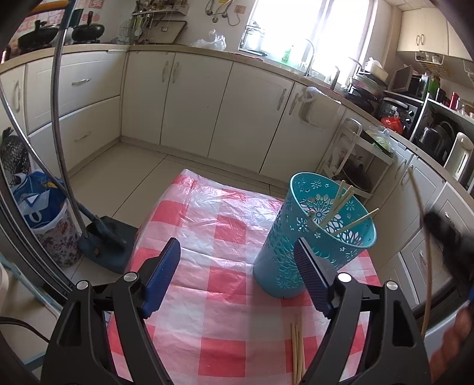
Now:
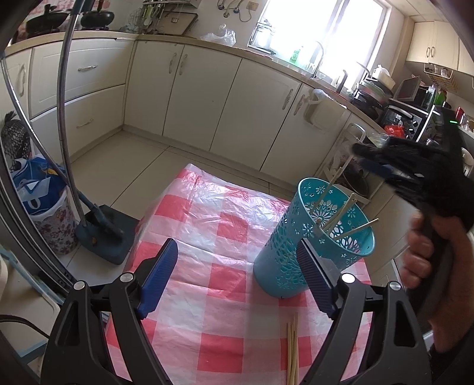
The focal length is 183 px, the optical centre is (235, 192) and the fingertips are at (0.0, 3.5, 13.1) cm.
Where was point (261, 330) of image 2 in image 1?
[263, 332]
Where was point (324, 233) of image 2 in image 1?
[319, 227]
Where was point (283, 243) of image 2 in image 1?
[280, 241]
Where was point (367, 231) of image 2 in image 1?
[368, 223]
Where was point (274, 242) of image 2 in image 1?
[270, 241]
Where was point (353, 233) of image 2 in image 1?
[353, 226]
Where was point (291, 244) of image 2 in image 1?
[287, 241]
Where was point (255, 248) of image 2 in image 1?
[254, 249]
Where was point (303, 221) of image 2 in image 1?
[296, 216]
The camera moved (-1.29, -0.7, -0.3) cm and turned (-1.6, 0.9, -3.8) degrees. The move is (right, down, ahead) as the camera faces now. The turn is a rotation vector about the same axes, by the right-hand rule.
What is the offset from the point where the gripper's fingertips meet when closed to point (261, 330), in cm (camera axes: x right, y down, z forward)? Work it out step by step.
Match in image 1: (263, 332)
Lens distortion: too large to triangulate
Depth by eye ≈ 20.0 cm
Right of the camera ≈ 3.5 cm
Down from the camera ≈ 19.3 cm
From the fingertips = (right, down, depth) − fingertips = (3.5, 19.3, 20.0) − (0.0, 3.5, 13.1) = (3.5, 15.8, 6.9) cm
If I closed now, would that point be between the fingertips? no
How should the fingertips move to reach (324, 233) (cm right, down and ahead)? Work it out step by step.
Match in image 1: (319, 227)
Lens distortion: too large to triangulate
Depth by eye ≈ 15.5 cm
Right of the camera ≈ 8.4 cm
Down from the camera ≈ 3.9 cm
From the fingertips = (right, down, depth) − fingertips = (8.4, 3.9, 15.5) − (0.0, 3.5, 13.1) = (8.4, 0.4, 2.4) cm
If I closed now, would that point be between the fingertips? no
